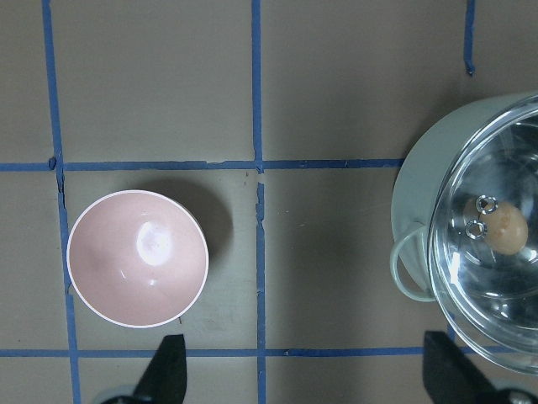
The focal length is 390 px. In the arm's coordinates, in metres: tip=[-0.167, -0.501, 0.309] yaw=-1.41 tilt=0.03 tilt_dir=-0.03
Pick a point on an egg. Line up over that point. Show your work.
Egg: pixel (507, 235)
Where the gripper would land: (282, 229)
Gap right in the picture: about 0.232 m
Gap up in the picture: about 0.000 m
Picture right, in the arm's axes = (cos(yaw), sin(yaw)) = (cos(-1.41), sin(-1.41)) = (0.160, -0.987)
Picture up, in the arm's axes = (-sin(yaw), cos(yaw)) = (0.987, 0.160)
Move = gap right * picture right + gap up * picture up = 0.232 * (0.160, -0.987) + 0.000 * (0.987, 0.160) = (0.037, -0.229) m
New position = tip + move = (-0.167, -0.501) + (0.037, -0.229) = (-0.130, -0.730) m
Distance to move = sqrt(0.037^2 + (-0.229)^2) = 0.232 m
Lined up before moving (within 0.02 m)? 0.232 >= 0.02, so no
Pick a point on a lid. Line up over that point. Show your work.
Lid: pixel (482, 240)
Where the gripper would land: (282, 229)
Gap right in the picture: about 0.222 m
Gap up in the picture: about -0.011 m
Picture right, in the arm's axes = (cos(yaw), sin(yaw)) = (cos(-1.41), sin(-1.41)) = (0.160, -0.987)
Picture up, in the arm's axes = (-sin(yaw), cos(yaw)) = (0.987, 0.160)
Move = gap right * picture right + gap up * picture up = 0.222 * (0.160, -0.987) + (-0.011) * (0.987, 0.160) = (0.025, -0.221) m
New position = tip + move = (-0.167, -0.501) + (0.025, -0.221) = (-0.142, -0.722) m
Distance to move = sqrt(0.025^2 + (-0.221)^2) = 0.222 m
Lined up before moving (within 0.02 m)? 0.222 >= 0.02, so no
